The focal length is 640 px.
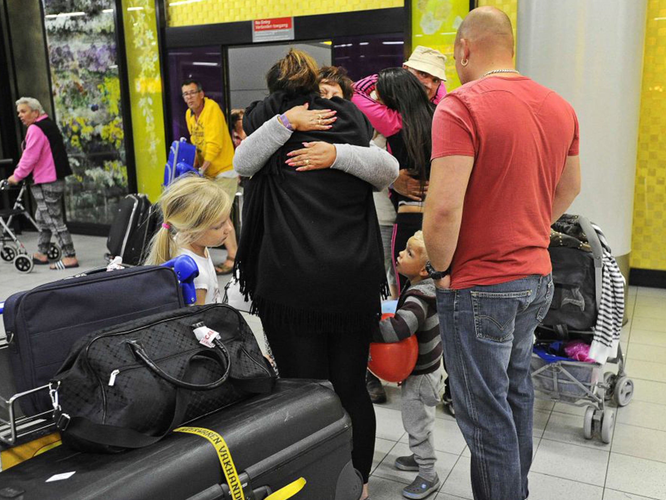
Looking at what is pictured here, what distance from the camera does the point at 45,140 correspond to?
20.0 ft

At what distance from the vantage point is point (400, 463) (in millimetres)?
2612

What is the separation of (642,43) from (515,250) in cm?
319

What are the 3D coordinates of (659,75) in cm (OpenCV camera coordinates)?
(263, -141, 515)

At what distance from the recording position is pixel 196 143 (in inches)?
258

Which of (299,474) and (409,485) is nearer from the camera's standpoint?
(299,474)

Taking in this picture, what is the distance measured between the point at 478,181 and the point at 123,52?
6483 mm

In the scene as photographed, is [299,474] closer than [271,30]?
Yes

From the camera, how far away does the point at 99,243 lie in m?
7.61

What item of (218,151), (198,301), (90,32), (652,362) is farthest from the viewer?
(90,32)

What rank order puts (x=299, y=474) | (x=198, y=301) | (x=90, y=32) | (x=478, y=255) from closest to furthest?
1. (x=299, y=474)
2. (x=478, y=255)
3. (x=198, y=301)
4. (x=90, y=32)

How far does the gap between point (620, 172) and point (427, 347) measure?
2.53 metres

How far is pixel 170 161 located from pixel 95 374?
5.11 metres

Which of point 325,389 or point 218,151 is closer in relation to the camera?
point 325,389

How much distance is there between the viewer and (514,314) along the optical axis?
179 centimetres

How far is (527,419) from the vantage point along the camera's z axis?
204 cm

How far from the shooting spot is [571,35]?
399 centimetres

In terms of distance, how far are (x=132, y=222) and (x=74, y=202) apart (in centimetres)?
360

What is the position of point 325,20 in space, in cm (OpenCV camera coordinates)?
(-7, -214, 599)

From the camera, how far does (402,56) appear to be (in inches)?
225

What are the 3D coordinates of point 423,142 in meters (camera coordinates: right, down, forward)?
(0.40, -0.47, 2.83)

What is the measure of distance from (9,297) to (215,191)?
100 centimetres

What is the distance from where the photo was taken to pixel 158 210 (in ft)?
12.3
